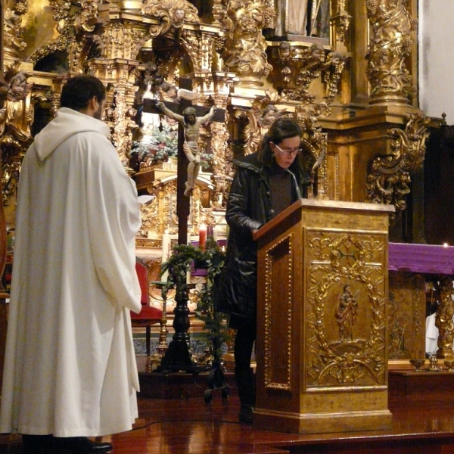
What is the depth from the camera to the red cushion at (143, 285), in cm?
1241.1
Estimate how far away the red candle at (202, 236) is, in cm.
1023.5
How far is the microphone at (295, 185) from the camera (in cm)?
753.6
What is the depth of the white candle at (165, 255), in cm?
1044.9
